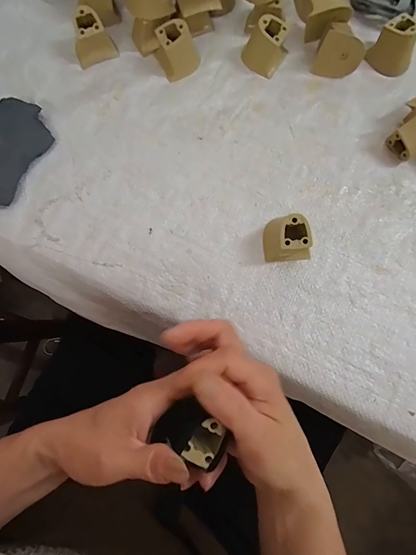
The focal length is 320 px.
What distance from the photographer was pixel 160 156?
0.341m

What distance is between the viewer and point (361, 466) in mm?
923

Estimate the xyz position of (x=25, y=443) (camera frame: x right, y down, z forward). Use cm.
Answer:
(-13.0, 11.8, 22.6)

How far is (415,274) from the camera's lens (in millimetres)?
317

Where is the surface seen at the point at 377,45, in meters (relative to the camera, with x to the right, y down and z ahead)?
(0.183, -0.249, 0.359)

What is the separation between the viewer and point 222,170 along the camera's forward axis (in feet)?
1.121

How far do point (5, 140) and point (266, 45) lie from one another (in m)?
0.288

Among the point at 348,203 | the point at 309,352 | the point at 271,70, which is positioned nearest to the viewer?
the point at 309,352

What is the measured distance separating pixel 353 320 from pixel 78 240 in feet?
0.908

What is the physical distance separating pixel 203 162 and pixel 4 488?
33.0 centimetres

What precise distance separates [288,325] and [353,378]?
7.4 cm

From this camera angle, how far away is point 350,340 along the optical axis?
301 millimetres

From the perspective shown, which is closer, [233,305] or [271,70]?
[233,305]

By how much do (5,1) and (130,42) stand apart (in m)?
0.155

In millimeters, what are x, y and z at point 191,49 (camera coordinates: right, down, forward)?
(-18, -245, 355)

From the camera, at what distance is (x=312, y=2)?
33.5 cm

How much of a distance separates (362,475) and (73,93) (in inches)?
43.99

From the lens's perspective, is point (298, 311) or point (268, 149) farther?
point (268, 149)

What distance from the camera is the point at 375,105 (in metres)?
0.356

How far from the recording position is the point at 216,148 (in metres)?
0.346

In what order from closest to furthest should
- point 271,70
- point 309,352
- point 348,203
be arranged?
point 309,352 → point 348,203 → point 271,70

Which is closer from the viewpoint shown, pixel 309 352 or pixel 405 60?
pixel 309 352

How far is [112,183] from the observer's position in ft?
1.103
